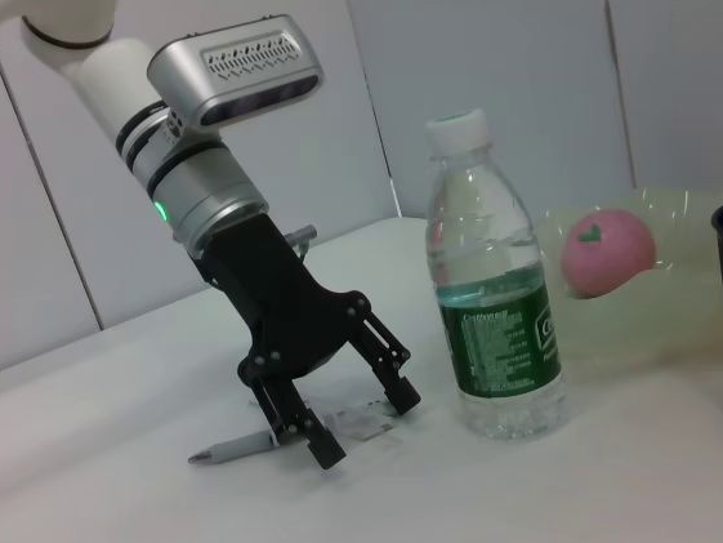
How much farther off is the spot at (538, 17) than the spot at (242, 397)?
It's 10.1cm farther away.
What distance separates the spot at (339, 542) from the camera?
Its depth is about 38.0cm.
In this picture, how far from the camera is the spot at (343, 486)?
Estimated at 42.8cm.
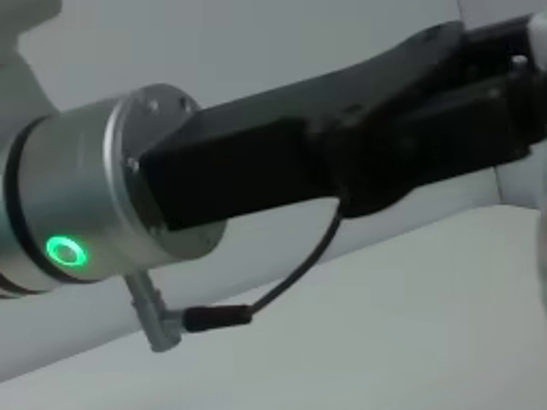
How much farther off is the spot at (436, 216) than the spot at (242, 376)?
It's 22.5cm farther away.
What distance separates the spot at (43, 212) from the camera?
Its depth is about 41.2cm.
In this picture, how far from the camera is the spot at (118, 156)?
Estimated at 39.9cm.
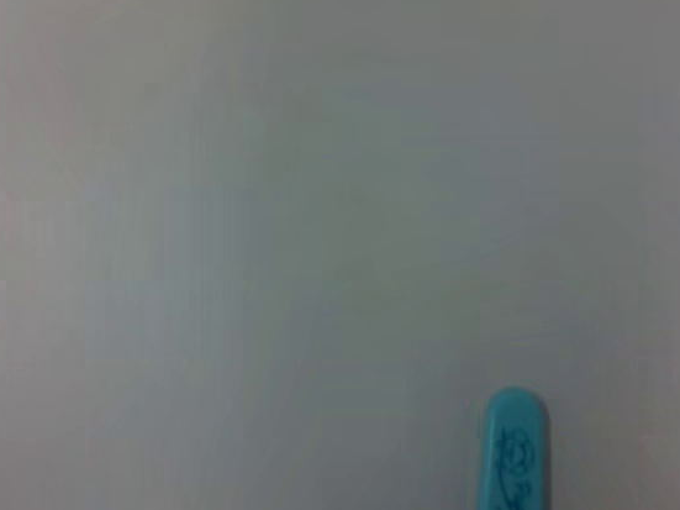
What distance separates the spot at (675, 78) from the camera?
Its depth is about 20.8cm.
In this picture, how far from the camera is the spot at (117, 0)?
Estimated at 22.0cm.
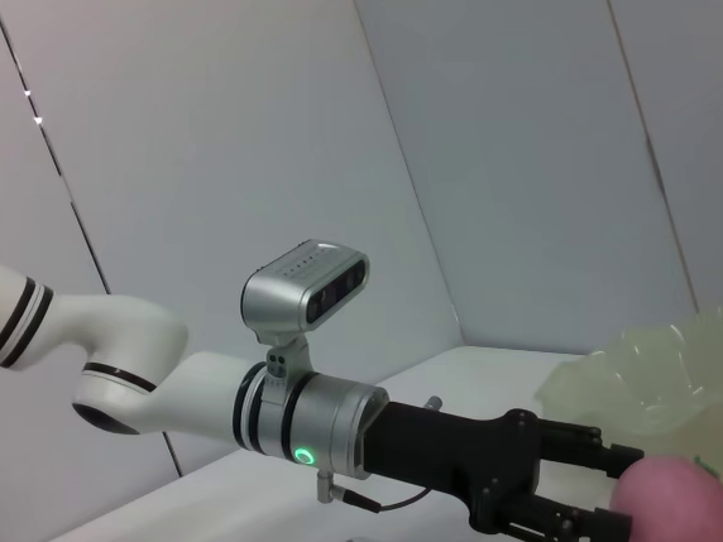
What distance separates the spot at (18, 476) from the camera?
Its depth is about 79.9cm.
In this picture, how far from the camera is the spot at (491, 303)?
Estimated at 91.9cm.
